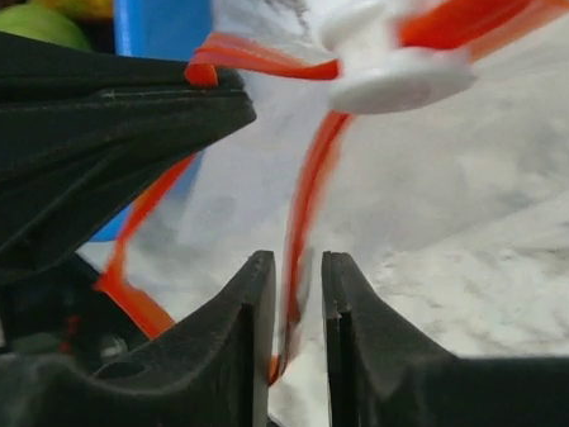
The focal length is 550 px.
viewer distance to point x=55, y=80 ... 12.6 cm.
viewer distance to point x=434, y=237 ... 37.7 cm.
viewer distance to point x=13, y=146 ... 11.7 cm.
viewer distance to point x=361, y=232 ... 40.3 cm.
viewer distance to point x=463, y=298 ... 37.0 cm.
